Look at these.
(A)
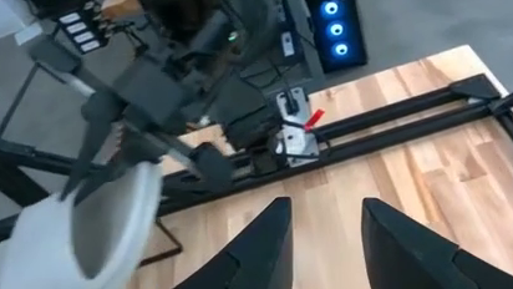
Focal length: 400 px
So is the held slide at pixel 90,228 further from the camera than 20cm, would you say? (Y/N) Y
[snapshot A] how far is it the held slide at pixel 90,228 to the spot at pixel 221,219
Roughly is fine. 32cm
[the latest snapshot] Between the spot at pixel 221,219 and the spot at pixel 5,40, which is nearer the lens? The spot at pixel 221,219
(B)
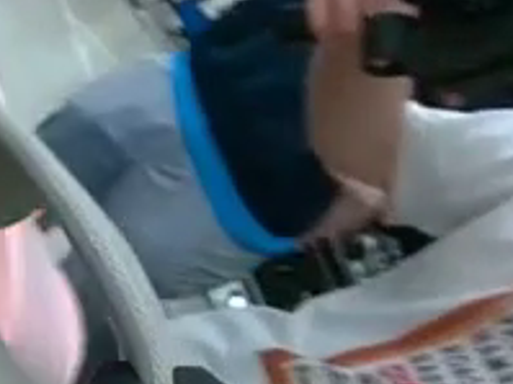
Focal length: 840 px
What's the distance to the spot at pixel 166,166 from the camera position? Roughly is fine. 135cm
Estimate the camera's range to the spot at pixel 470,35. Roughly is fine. 55cm
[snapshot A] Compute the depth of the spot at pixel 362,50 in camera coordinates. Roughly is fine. 201cm
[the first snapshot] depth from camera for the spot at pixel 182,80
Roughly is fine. 33cm
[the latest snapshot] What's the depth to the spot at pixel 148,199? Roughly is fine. 136cm
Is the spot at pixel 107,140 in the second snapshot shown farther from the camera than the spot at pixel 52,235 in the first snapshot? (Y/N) Y
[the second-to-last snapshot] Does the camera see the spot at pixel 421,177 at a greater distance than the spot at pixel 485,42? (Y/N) N
